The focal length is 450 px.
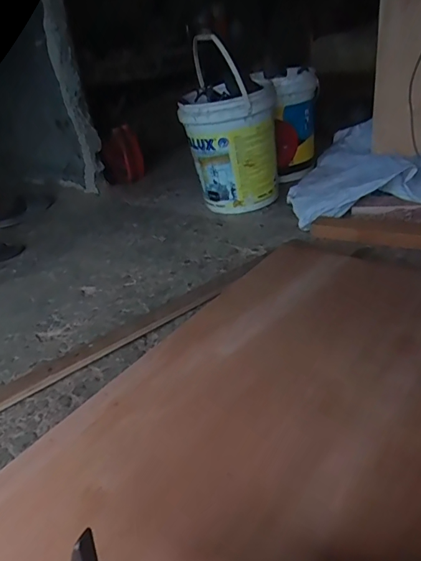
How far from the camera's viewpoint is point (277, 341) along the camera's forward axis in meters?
0.751

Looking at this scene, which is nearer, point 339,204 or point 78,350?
point 78,350

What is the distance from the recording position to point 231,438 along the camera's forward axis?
1.955 ft

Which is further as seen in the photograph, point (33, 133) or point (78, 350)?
point (33, 133)

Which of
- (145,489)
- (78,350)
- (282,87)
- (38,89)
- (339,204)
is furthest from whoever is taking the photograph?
(38,89)

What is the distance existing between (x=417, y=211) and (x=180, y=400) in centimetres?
93.2

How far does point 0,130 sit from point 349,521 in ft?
6.664

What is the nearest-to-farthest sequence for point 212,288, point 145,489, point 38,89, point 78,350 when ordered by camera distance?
point 145,489
point 78,350
point 212,288
point 38,89

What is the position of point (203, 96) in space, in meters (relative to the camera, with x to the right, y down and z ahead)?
(-0.021, -0.546, 1.332)

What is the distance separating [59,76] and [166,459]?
1472 millimetres

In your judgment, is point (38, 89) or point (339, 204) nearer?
point (339, 204)

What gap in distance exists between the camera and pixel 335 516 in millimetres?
490

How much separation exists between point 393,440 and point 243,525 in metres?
0.220

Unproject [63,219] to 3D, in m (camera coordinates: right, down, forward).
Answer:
(-0.539, -0.224, 1.642)

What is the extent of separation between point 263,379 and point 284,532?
218 millimetres

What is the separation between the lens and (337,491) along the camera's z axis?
511 millimetres

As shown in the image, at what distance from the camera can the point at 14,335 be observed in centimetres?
104.6

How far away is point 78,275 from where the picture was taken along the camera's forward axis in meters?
1.258

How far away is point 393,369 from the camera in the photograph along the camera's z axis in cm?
68.6

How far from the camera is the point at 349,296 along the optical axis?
84.6 centimetres

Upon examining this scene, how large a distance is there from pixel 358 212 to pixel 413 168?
0.606ft

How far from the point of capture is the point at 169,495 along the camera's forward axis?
54.4cm

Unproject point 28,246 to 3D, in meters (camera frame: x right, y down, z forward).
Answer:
(-0.594, -0.111, 1.469)
